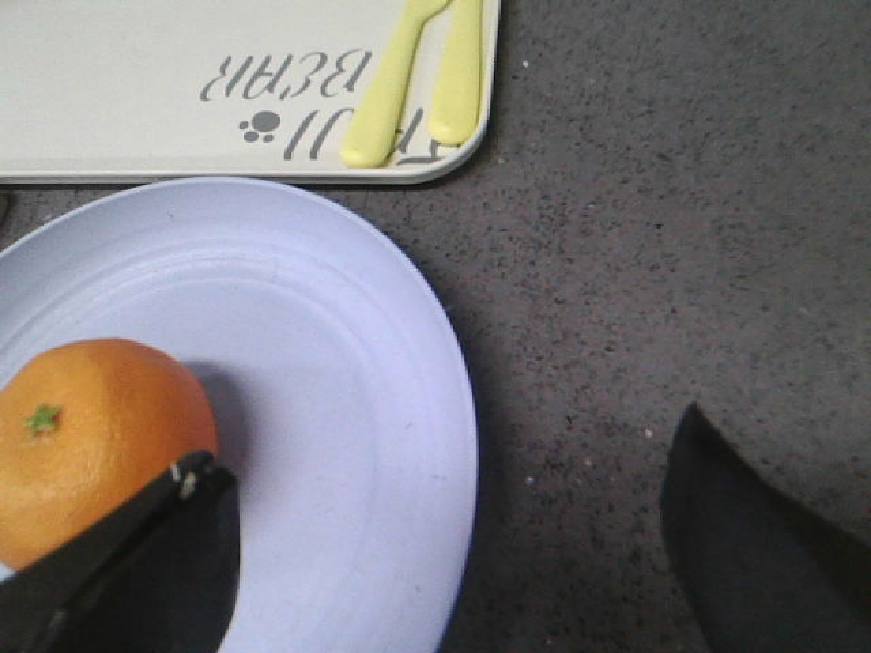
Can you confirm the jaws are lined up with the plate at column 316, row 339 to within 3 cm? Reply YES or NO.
NO.
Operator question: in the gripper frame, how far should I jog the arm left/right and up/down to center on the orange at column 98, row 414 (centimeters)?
Left 9.7 cm and down 2.3 cm.
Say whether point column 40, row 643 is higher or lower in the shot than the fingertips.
Lower.
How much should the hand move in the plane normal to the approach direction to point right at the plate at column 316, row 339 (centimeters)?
Left 4.7 cm and down 2.7 cm.
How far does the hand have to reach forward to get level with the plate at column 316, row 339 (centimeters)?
Around 13.3 cm.
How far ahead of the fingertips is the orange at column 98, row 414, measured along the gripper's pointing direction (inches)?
Around 2.7 in.
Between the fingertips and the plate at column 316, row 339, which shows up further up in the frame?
The plate at column 316, row 339.
